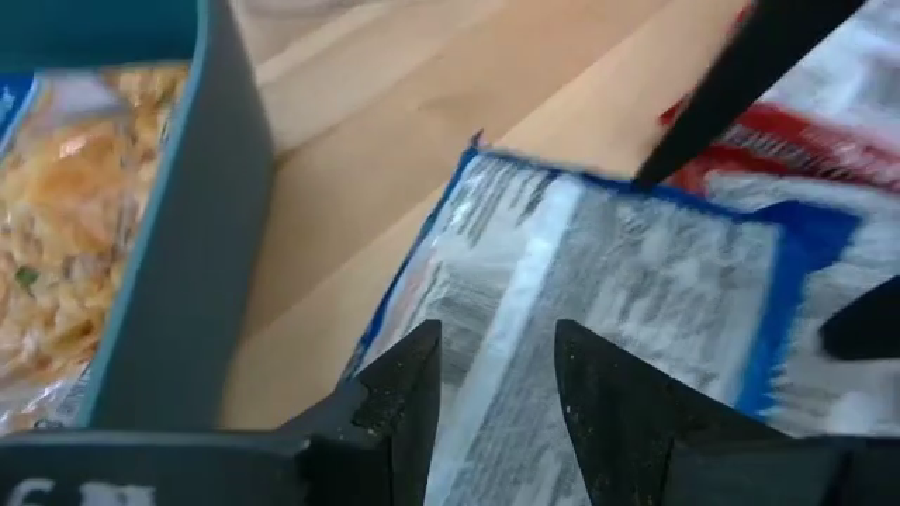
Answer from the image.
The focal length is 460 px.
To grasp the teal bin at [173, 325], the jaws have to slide left.
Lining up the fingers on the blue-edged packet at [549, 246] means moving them two centimetres right and one centimetre up.
